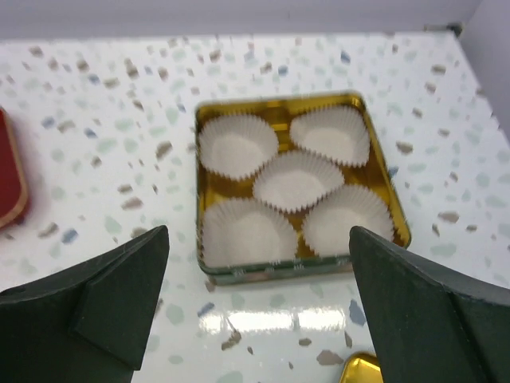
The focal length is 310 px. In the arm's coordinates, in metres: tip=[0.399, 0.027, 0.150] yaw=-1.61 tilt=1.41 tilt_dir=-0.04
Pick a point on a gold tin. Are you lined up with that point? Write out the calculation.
Gold tin: at (215, 189)
Spot straight below the gripper: (261, 301)
Gap right in the picture: about -0.046 m
Gap up in the picture: about 0.107 m
Picture right, in the arm's axes = (cos(yaw), sin(yaw)) = (cos(-1.61), sin(-1.61)) = (-0.039, -0.999)
Picture up, in the arm's axes = (-sin(yaw), cos(yaw)) = (0.999, -0.039)
Move = gap right * picture right + gap up * picture up = -0.046 * (-0.039, -0.999) + 0.107 * (0.999, -0.039) = (0.109, 0.042) m
Goal = tip + move = (0.399, 0.027) + (0.109, 0.042) = (0.508, 0.069) m
Length of the move = sqrt(0.109^2 + 0.042^2) = 0.117 m
Lined up (within 0.02 m)? 0.117 >= 0.02, so no
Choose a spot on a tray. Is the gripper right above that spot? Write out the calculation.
Tray: at (13, 191)
Spot straight below the gripper: (261, 301)
Gap right in the picture: about -0.258 m
Gap up in the picture: about 0.109 m
Picture right, in the arm's axes = (cos(yaw), sin(yaw)) = (cos(-1.61), sin(-1.61)) = (-0.039, -0.999)
Picture up, in the arm's axes = (-sin(yaw), cos(yaw)) = (0.999, -0.039)
Move = gap right * picture right + gap up * picture up = -0.258 * (-0.039, -0.999) + 0.109 * (0.999, -0.039) = (0.119, 0.253) m
Goal = tip + move = (0.399, 0.027) + (0.119, 0.253) = (0.518, 0.280) m
Length of the move = sqrt(0.119^2 + 0.253^2) = 0.280 m
Lined up (within 0.02 m)? 0.280 >= 0.02, so no
